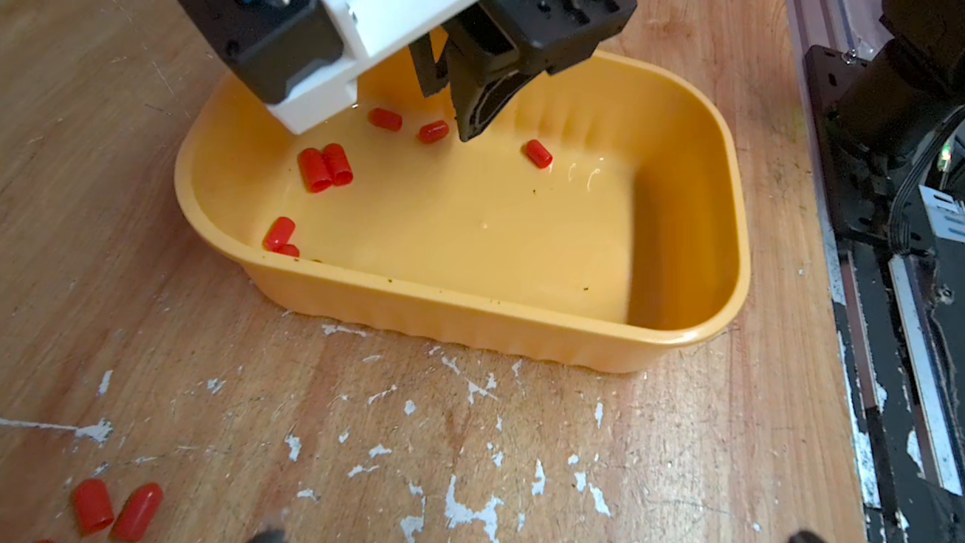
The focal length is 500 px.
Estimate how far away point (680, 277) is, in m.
0.270
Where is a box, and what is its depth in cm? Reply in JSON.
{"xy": [503, 319], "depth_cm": 19.6}
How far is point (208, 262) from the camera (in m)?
0.246
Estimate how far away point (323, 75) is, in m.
0.163
